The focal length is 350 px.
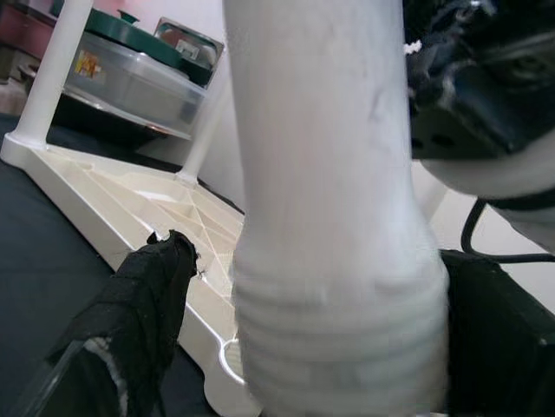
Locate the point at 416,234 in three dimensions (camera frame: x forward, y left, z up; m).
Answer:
(0.069, -0.027, -0.005)

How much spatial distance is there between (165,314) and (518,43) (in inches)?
3.87

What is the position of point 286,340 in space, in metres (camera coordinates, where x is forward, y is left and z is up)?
(0.069, -0.001, -0.026)

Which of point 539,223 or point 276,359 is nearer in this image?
point 276,359

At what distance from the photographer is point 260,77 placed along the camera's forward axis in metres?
0.07

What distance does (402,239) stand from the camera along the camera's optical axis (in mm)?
67

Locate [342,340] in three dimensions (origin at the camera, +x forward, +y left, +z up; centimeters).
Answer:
(6.5, -1.1, -2.4)

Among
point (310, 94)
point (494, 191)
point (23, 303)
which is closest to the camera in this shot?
point (310, 94)

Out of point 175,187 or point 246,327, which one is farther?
point 175,187

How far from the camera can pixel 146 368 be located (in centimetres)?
6.8

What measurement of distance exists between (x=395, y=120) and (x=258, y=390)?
0.204ft

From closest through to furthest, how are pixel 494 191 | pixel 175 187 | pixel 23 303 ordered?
pixel 494 191, pixel 23 303, pixel 175 187

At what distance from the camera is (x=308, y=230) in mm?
67

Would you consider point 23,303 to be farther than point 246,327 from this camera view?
Yes

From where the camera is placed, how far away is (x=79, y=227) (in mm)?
437

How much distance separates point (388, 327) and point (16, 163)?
2.027 ft

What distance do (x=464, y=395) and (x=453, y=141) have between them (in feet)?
0.20

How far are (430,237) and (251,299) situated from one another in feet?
0.13

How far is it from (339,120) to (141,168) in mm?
719

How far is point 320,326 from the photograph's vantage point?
6.6 centimetres

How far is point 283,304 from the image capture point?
69 millimetres

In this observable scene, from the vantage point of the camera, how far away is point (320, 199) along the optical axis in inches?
2.57

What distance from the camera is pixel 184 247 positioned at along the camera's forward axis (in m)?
0.09
